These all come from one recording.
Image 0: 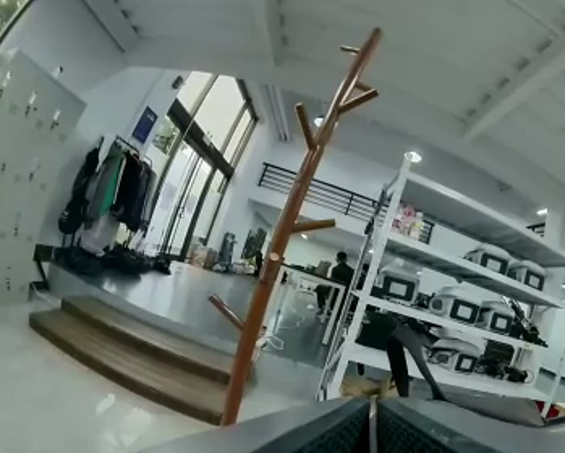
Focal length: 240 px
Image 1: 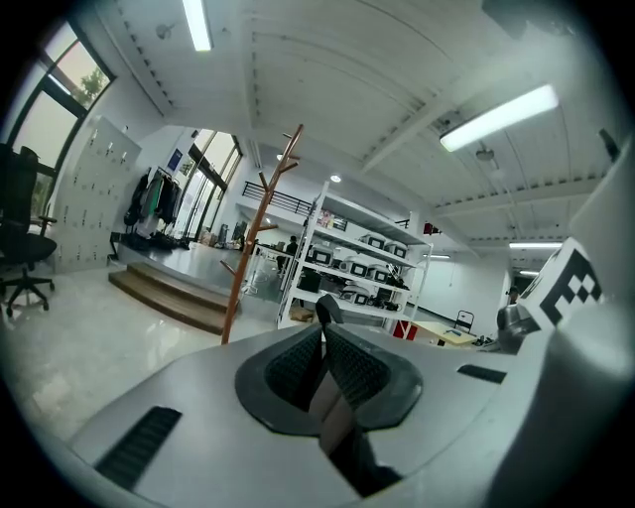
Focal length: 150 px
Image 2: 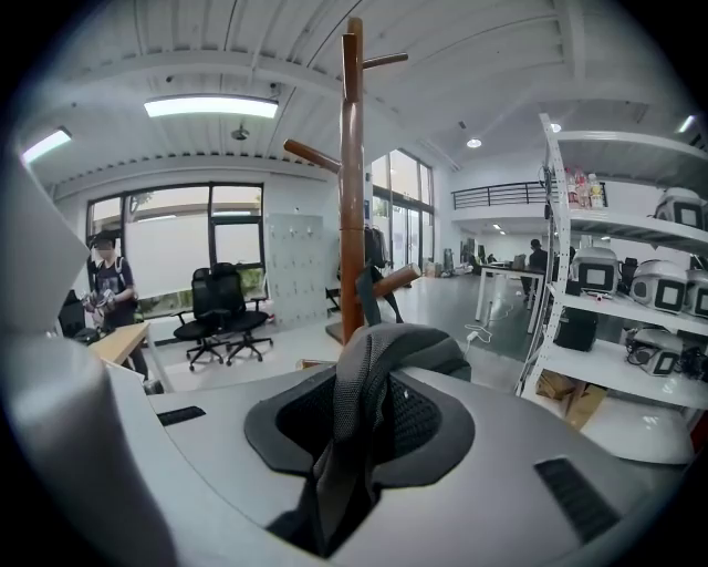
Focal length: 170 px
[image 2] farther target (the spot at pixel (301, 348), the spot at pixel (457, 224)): The spot at pixel (457, 224)
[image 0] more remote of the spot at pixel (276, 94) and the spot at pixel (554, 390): The spot at pixel (276, 94)
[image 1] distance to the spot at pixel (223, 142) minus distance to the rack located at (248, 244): 3.45 metres
